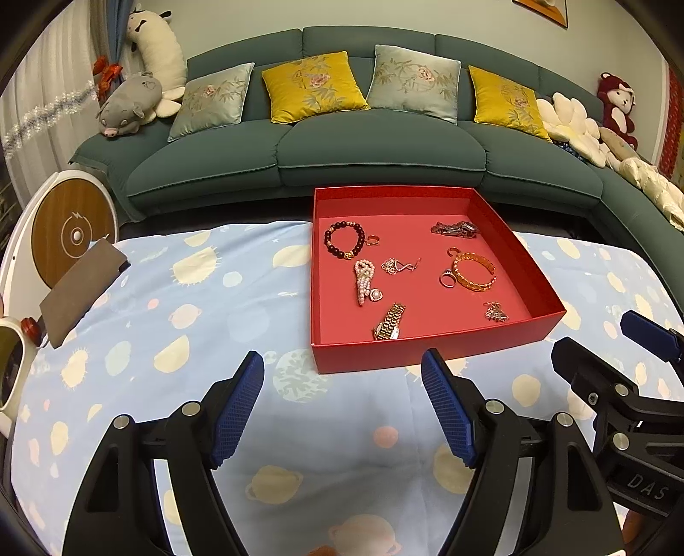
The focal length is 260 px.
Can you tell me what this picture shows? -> A robot or hand-held gripper reaches over a table with a pale blue patterned cloth and an open red box of jewellery, with a long green sofa, cushions and stuffed toys behind it.
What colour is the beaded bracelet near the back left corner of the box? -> Mostly black
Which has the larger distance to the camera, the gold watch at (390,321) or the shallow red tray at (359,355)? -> the gold watch
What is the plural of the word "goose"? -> Geese
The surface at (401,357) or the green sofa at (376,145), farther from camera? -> the green sofa at (376,145)
